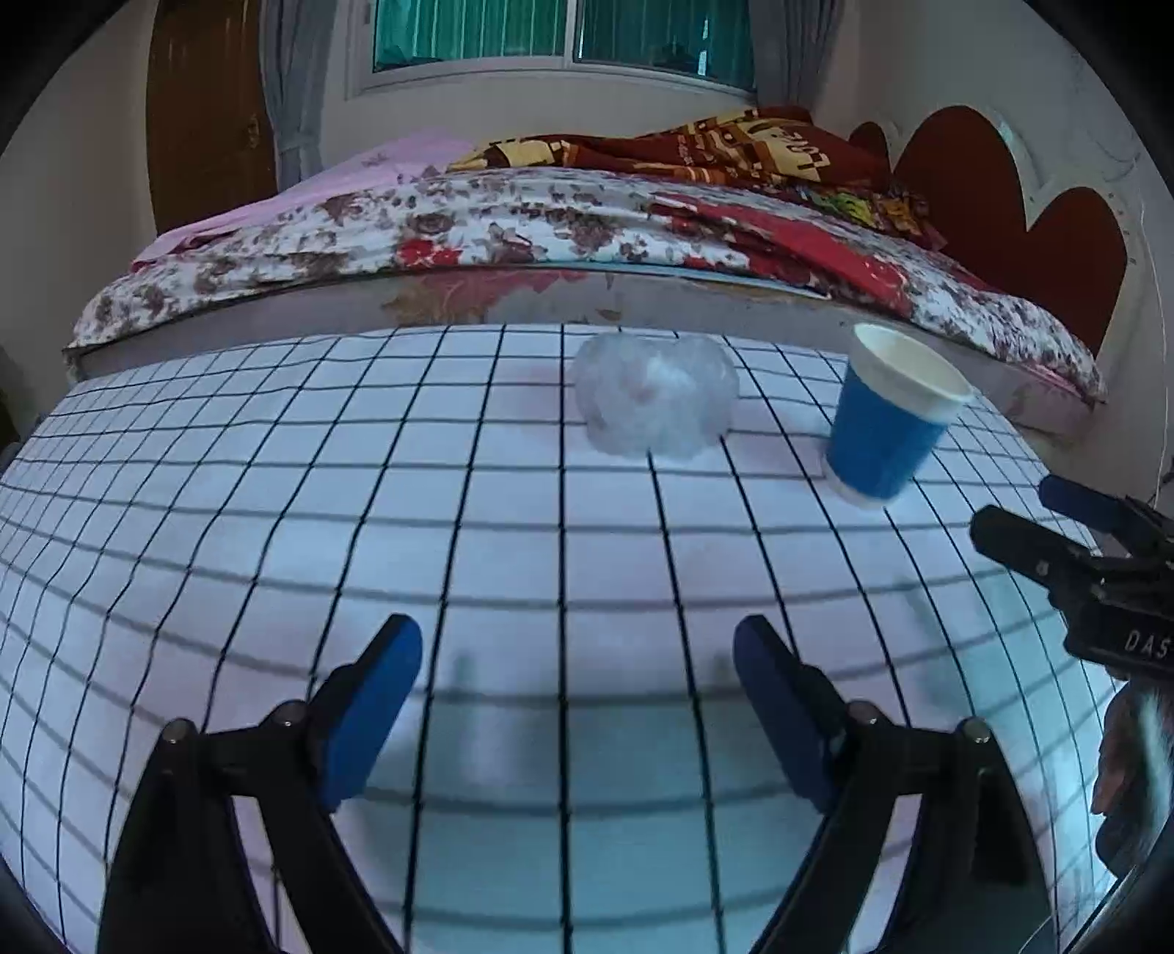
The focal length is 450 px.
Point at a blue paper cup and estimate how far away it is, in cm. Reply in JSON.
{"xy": [902, 392], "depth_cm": 16.0}
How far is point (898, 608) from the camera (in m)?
0.166
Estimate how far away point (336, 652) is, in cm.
14.3
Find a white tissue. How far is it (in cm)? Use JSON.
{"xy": [650, 395], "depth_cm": 20.8}
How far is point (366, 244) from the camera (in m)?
0.331
